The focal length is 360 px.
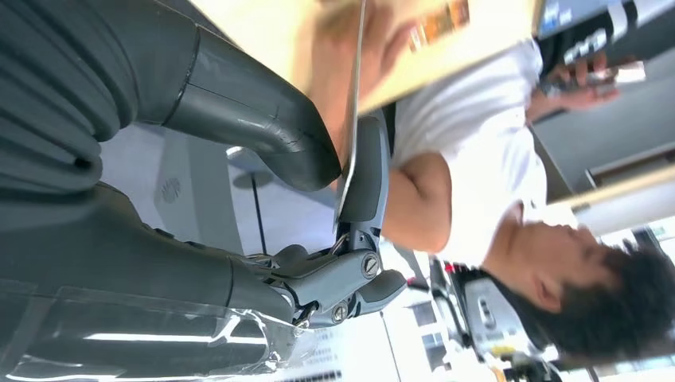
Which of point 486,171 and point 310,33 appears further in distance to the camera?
point 486,171

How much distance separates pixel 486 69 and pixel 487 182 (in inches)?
9.29

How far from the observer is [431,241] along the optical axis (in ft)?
2.192

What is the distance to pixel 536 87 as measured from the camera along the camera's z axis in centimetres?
79.5

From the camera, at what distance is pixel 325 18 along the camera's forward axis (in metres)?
0.430

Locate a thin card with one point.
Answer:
(351,119)

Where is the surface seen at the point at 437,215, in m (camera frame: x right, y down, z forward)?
(0.188, 0.046, 0.666)

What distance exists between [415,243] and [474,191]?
157 mm

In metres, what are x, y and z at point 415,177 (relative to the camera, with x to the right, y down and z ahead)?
(0.155, -0.027, 0.703)

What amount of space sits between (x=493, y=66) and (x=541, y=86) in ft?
0.468

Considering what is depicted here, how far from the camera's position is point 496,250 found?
2.290ft

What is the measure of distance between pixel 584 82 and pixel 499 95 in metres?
0.165

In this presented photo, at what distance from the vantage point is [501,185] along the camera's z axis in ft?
2.355

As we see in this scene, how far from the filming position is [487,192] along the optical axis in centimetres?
70.4

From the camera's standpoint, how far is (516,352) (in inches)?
55.24

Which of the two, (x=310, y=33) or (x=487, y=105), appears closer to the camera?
(x=310, y=33)

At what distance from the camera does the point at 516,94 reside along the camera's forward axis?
756mm
